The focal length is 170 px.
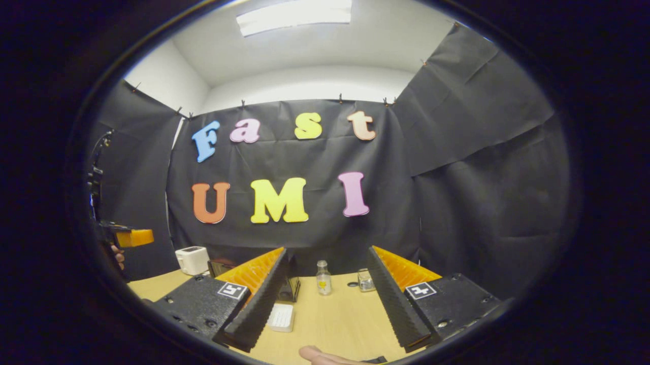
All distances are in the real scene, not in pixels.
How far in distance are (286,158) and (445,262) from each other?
121.3cm

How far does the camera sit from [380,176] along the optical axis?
40.57 inches

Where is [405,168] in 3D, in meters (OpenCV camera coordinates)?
(0.548, -0.134, 1.022)

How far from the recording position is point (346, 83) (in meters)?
1.561

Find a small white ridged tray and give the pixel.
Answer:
[281, 317]

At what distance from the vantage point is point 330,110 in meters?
1.148

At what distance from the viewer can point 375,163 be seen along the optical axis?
1027mm

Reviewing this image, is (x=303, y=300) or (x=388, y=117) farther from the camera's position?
(x=388, y=117)

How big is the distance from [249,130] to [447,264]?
1.591 m

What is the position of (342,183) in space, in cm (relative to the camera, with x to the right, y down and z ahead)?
(10.1, -1.7, 100.7)

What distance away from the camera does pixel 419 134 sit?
0.884 metres

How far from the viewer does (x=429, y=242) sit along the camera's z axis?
0.781 metres

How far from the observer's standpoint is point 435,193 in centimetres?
77.2

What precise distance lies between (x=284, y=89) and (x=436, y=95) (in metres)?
1.587

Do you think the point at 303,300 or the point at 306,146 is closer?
the point at 303,300

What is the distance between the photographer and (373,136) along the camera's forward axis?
108.4 centimetres

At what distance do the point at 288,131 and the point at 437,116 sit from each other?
3.231ft

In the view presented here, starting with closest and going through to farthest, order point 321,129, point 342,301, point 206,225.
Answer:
point 342,301
point 206,225
point 321,129
